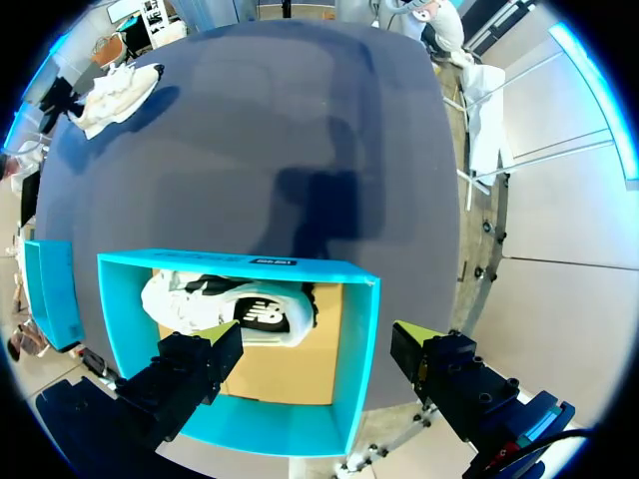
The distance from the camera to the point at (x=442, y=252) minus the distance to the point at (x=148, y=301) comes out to 106 millimeters.
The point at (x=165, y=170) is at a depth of 310 millimeters.
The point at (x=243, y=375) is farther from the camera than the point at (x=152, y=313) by 76 millimeters.
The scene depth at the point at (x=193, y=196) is 317 millimeters.
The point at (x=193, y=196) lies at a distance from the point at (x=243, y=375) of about 340 millimeters.
